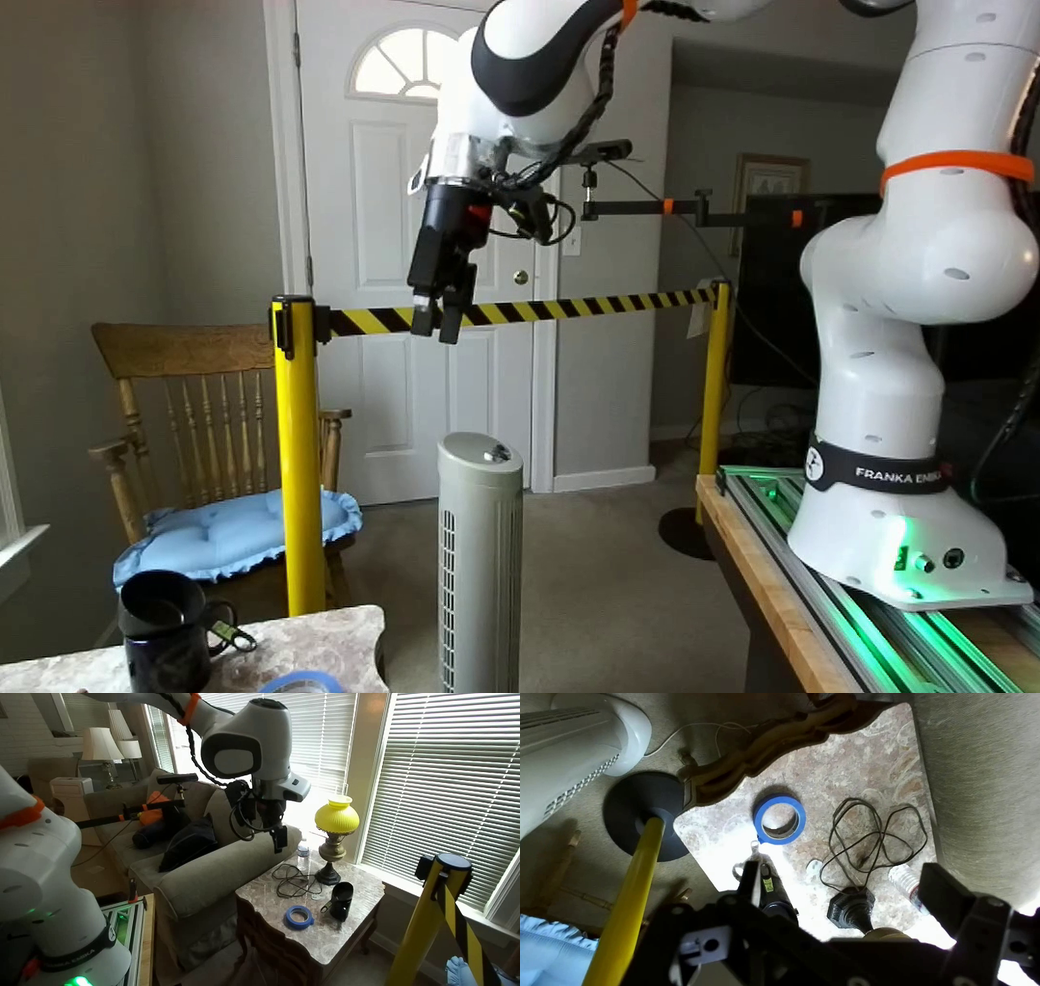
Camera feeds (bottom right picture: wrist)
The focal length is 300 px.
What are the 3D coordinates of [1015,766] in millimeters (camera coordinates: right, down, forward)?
(410, -132, 526)

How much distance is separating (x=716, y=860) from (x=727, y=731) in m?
0.62

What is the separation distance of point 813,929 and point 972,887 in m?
0.40

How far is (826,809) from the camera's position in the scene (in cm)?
64.7

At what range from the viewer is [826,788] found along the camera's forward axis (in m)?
0.63

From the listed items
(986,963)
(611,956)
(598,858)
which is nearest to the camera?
(986,963)

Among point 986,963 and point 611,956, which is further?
point 611,956

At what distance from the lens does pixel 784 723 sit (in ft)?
2.31

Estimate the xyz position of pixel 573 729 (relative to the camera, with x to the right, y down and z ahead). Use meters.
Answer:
(-0.429, -0.228, 0.613)

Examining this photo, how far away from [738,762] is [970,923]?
0.68m

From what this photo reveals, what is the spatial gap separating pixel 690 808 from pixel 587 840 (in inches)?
30.66

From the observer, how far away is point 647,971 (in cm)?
8.1

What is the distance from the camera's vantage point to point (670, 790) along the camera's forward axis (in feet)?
3.67

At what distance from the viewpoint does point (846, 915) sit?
74.4 cm

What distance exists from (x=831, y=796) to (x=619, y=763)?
0.78 meters

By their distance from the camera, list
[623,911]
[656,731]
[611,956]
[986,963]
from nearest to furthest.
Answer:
[986,963], [611,956], [623,911], [656,731]

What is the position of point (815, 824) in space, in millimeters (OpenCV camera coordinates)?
(74, -36, 658)

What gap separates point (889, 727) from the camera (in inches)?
23.28

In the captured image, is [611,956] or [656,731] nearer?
[611,956]

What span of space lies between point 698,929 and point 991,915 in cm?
10.6

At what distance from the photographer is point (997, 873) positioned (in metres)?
0.65

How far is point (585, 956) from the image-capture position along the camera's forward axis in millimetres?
800
